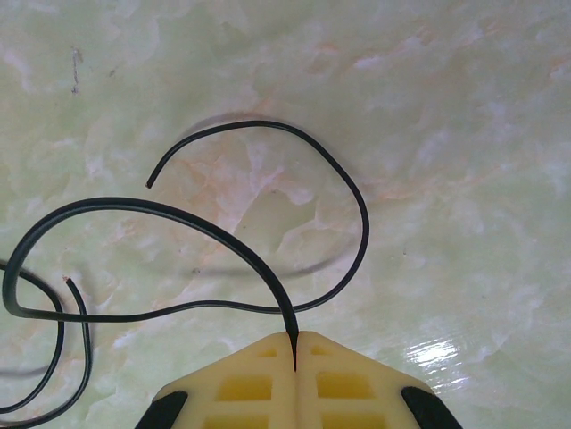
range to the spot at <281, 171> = 18.6 centimetres
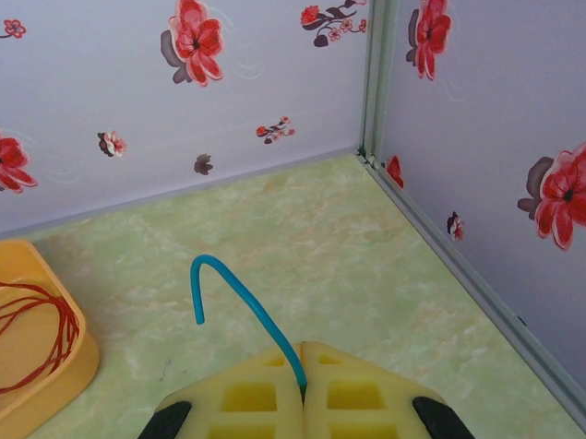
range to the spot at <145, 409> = 35.9 centimetres
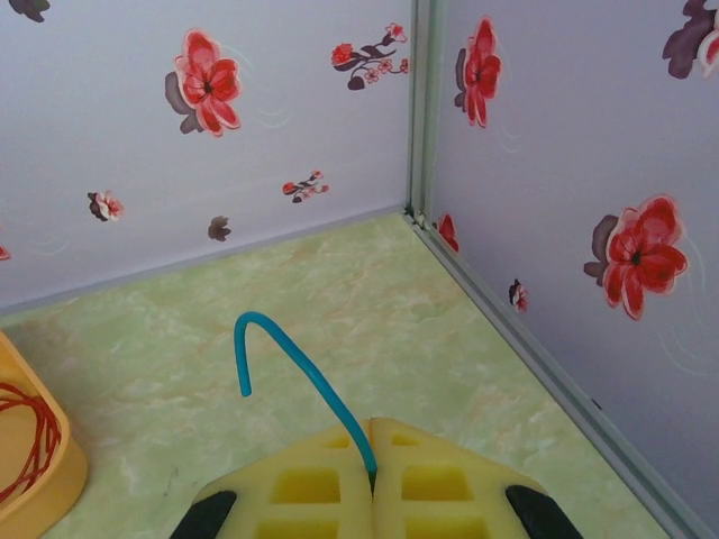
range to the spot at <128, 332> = 51.8 centimetres
